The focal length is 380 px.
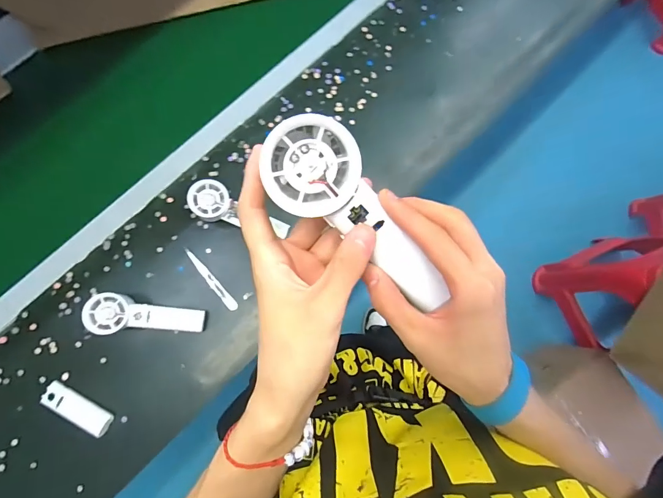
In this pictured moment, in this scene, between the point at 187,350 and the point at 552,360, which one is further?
the point at 552,360

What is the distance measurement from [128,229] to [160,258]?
0.225ft

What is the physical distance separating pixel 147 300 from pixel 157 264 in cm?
5.9

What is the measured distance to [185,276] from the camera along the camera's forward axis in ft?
1.978

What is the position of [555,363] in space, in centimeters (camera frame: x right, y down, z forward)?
(64.0, 32.8, 107.2)

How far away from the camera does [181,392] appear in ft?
1.919

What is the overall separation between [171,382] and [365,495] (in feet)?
1.400

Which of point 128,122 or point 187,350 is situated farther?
point 128,122

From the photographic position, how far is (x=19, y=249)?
68.0 centimetres

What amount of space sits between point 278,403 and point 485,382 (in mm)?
130

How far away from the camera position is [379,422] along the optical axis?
335 millimetres

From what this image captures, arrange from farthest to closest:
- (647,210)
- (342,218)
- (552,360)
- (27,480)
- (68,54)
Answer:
(647,210) > (552,360) > (68,54) > (27,480) > (342,218)

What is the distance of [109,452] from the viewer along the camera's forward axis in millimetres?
551

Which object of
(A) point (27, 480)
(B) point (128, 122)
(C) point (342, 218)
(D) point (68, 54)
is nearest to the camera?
(C) point (342, 218)

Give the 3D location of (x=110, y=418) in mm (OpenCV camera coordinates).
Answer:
(-324, 248, 550)

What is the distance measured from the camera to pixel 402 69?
66.7 centimetres

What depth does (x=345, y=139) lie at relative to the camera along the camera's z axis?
0.221 meters

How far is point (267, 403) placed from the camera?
0.222m

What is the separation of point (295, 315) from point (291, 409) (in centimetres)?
5.6

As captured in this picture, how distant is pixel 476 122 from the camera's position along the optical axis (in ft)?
2.171

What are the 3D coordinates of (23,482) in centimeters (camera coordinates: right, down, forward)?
(-44.1, 33.5, 53.7)

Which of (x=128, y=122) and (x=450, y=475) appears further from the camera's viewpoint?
(x=128, y=122)

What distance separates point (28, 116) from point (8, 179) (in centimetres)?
11.7
